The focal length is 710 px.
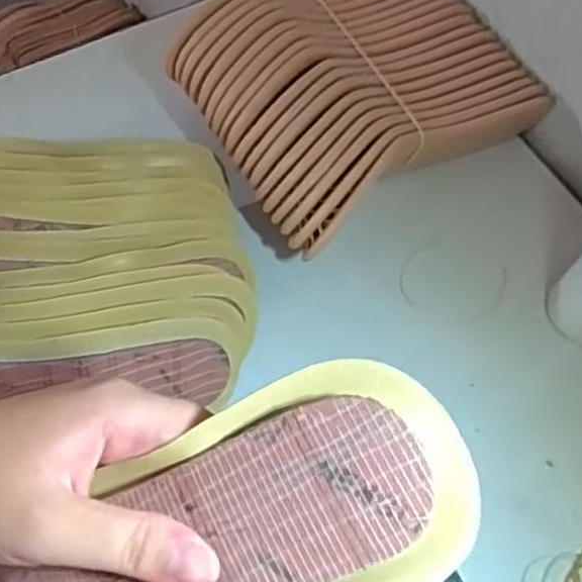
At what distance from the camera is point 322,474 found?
23.0 centimetres

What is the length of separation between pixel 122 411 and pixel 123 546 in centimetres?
4.5

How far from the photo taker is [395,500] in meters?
0.224

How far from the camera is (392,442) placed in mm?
227

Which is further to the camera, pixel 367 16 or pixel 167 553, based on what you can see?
pixel 367 16

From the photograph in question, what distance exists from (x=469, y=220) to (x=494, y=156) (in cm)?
6.3

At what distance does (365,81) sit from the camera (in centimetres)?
53.3

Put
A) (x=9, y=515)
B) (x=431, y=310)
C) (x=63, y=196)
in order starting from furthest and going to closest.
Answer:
(x=431, y=310) > (x=63, y=196) > (x=9, y=515)

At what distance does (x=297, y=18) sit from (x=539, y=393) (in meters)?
0.315

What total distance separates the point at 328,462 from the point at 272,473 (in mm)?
19

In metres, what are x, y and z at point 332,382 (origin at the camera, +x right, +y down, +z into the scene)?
(0.013, 0.030, 0.238)

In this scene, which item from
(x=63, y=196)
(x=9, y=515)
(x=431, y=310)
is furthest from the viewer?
(x=431, y=310)

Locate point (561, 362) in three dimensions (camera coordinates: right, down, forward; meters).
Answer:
(0.180, 0.050, 0.516)

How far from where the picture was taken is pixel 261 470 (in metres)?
0.235

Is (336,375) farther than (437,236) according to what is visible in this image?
No

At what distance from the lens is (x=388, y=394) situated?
232 mm

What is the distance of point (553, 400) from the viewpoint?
503 millimetres

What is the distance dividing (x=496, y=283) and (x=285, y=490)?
353mm

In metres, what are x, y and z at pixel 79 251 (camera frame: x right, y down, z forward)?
(-0.136, -0.025, 0.442)

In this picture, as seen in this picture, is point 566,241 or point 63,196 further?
point 566,241

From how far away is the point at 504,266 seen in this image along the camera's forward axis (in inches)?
21.69

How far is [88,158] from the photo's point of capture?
0.484 meters

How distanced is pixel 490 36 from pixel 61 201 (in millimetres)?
356
